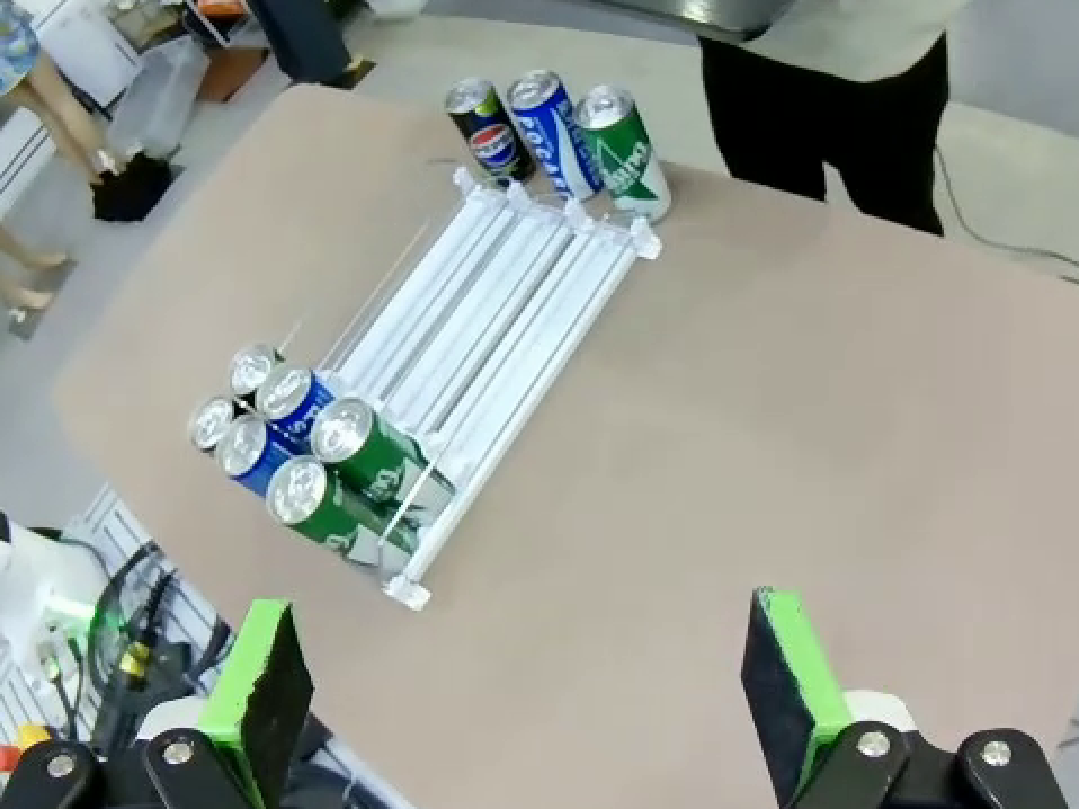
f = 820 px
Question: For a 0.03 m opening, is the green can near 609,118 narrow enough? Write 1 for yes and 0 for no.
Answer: 0

